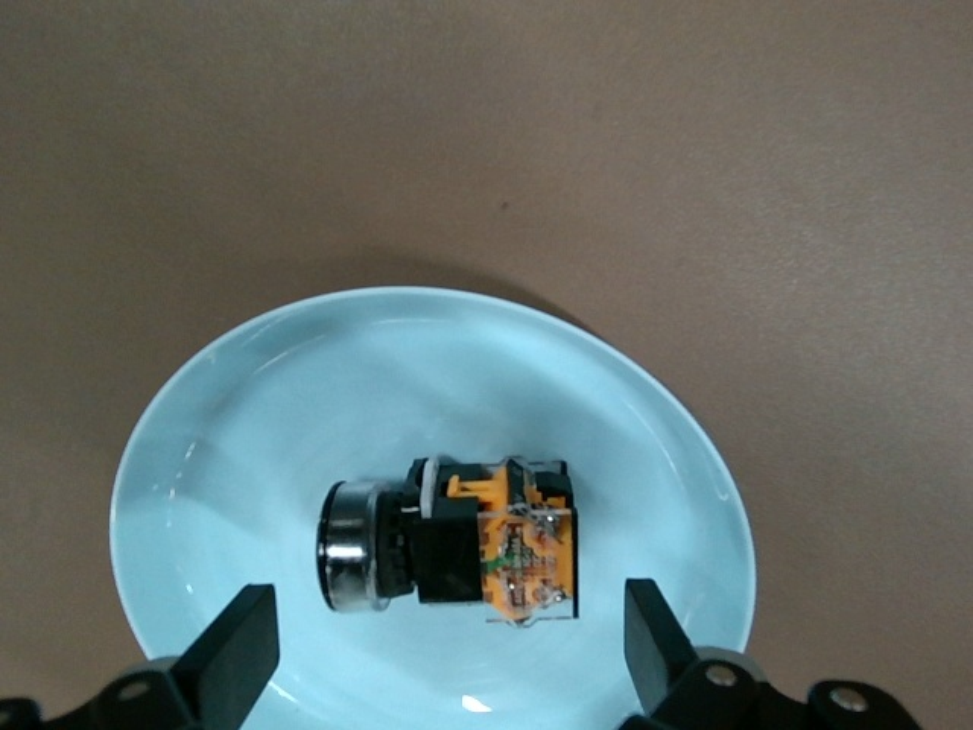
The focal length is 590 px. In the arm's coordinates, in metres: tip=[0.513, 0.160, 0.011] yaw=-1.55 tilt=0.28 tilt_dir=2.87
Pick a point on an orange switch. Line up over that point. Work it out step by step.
Orange switch: at (456, 536)
Spot straight below the gripper: (454, 594)
Gap right in the image ≈ 0.003 m
Gap up in the image ≈ 0.025 m
Image right, in the arm's axes = (cos(yaw), sin(yaw)) = (cos(-1.55), sin(-1.55)) = (0.021, -1.000)
Image up, in the arm's axes = (-sin(yaw), cos(yaw)) = (1.000, 0.021)
Move = gap right · image right + gap up · image up = 0.003 · (0.021, -1.000) + 0.025 · (1.000, 0.021) = (0.025, -0.002) m
New position = tip + move = (0.513, 0.160) + (0.025, -0.002) = (0.538, 0.158) m
Distance to move = √(0.025² + (-0.002)²) = 0.025 m
Lined up before moving (within 0.02 m)? 0.025 ≥ 0.02, so no
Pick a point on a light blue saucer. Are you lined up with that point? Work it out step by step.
Light blue saucer: at (228, 411)
Spot straight below the gripper: (454, 594)
Gap right in the image ≈ -0.067 m
Gap up in the image ≈ 0.046 m
Image right, in the arm's axes = (cos(yaw), sin(yaw)) = (cos(-1.55), sin(-1.55)) = (0.021, -1.000)
Image up, in the arm's axes = (-sin(yaw), cos(yaw)) = (1.000, 0.021)
Move = gap right · image right + gap up · image up = -0.067 · (0.021, -1.000) + 0.046 · (1.000, 0.021) = (0.045, 0.068) m
New position = tip + move = (0.513, 0.160) + (0.045, 0.068) = (0.558, 0.228) m
Distance to move = √(0.045² + 0.068²) = 0.082 m
Lined up (within 0.02 m)? 0.082 ≥ 0.02, so no
